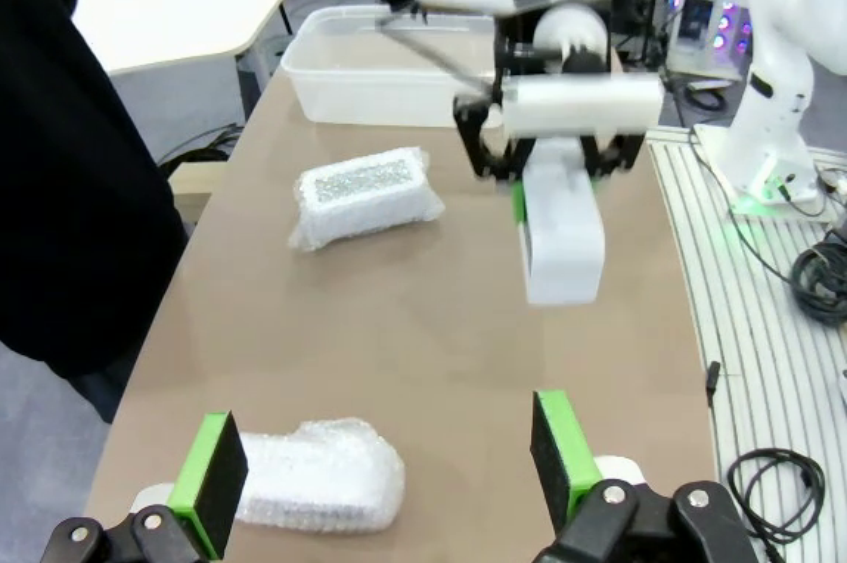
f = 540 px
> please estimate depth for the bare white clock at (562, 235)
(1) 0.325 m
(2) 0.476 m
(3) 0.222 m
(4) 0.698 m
(1) 0.325 m
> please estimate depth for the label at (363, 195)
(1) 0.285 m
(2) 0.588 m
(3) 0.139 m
(2) 0.588 m
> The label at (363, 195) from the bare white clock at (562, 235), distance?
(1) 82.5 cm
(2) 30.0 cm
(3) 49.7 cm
(2) 30.0 cm
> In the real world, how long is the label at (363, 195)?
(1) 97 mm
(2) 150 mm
(2) 150 mm
